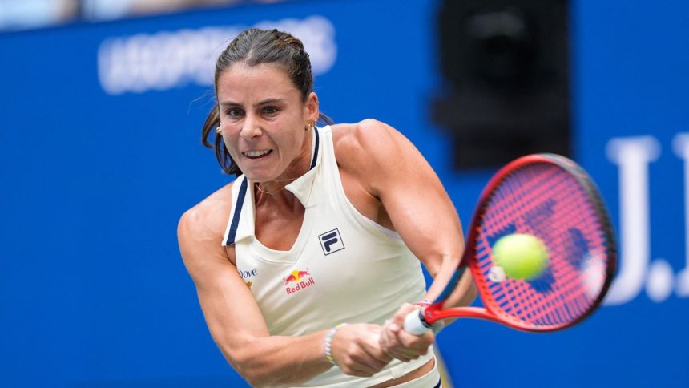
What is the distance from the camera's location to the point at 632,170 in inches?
368

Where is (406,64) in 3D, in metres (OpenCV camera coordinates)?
(0.28, -0.59, 10.23)

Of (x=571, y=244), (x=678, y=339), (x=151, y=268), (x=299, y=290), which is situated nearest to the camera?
(x=571, y=244)

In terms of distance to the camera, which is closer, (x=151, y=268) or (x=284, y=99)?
(x=284, y=99)

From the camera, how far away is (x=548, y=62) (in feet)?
31.4

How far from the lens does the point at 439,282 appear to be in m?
5.21

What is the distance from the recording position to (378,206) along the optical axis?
19.0ft

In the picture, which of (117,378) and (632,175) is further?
(117,378)

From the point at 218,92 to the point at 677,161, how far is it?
396 centimetres

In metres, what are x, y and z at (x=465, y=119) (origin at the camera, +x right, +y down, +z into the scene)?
(0.53, -0.33, 9.80)

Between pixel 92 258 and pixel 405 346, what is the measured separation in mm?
7052

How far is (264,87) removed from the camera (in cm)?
547

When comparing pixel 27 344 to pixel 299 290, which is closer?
pixel 299 290

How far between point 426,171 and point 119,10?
19.6 ft

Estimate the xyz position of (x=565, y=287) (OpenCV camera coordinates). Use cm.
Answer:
(49, 21, 492)

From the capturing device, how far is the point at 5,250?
480 inches

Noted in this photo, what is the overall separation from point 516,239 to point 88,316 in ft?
22.5

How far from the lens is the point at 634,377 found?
9.34 metres

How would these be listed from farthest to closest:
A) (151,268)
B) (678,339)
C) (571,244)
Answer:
(151,268) > (678,339) > (571,244)

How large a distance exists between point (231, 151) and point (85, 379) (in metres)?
6.14

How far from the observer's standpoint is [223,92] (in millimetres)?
5547

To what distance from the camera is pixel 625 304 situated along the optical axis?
9328 millimetres

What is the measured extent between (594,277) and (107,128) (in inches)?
285
